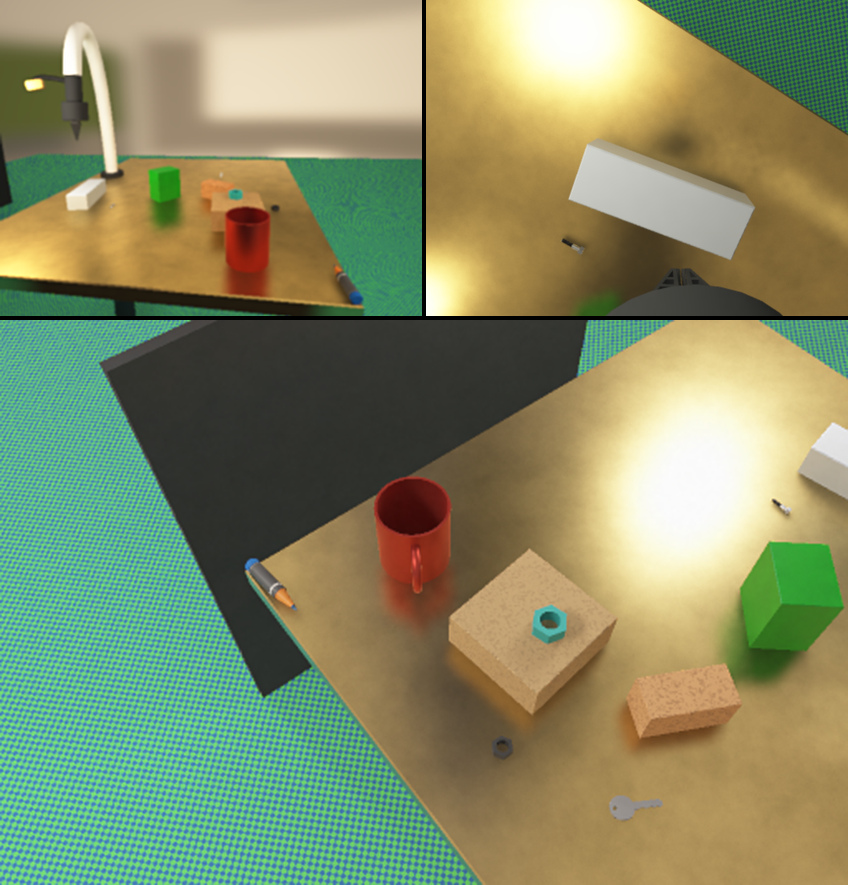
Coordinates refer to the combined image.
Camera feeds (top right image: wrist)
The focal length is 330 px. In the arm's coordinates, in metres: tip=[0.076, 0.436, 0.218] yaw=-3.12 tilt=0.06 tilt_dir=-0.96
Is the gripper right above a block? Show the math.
Block: at (661, 198)
Going straight down, the gripper lands at: (676, 188)
Offset right in the picture: about -0.014 m
Offset up in the picture: about -0.009 m
Picture right, in the arm's axes = (cos(yaw), sin(yaw)) = (cos(-3.12), sin(-3.12)) = (-1.000, -0.022)
Picture up, in the arm's axes = (-sin(yaw), cos(yaw)) = (0.022, -1.000)
Move = offset right * picture right + offset up * picture up = -0.014 * (-1.000, -0.022) + (-0.009) * (0.022, -1.000) = (0.014, 0.009) m
Goal = tip + move = (0.076, 0.436) + (0.014, 0.009) = (0.090, 0.445) m
Length of the move = sqrt(0.014^2 + 0.009^2) = 0.017 m
Lined up (within 0.02 m)? 0.017 < 0.02, so yes
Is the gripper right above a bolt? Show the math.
Bolt: at (573, 246)
Going straight down, the gripper lands at: (676, 188)
Offset right in the picture: about -0.107 m
Offset up in the picture: about -0.076 m
Picture right, in the arm's axes = (cos(yaw), sin(yaw)) = (cos(-3.12), sin(-3.12)) = (-1.000, -0.022)
Picture up, in the arm's axes = (-sin(yaw), cos(yaw)) = (0.022, -1.000)
Move = offset right * picture right + offset up * picture up = -0.107 * (-1.000, -0.022) + (-0.076) * (0.022, -1.000) = (0.105, 0.078) m
Goal = tip + move = (0.076, 0.436) + (0.105, 0.078) = (0.181, 0.514) m
Length of the move = sqrt(0.105^2 + 0.078^2) = 0.131 m
Lined up (within 0.02 m)? 0.131 >= 0.02, so no
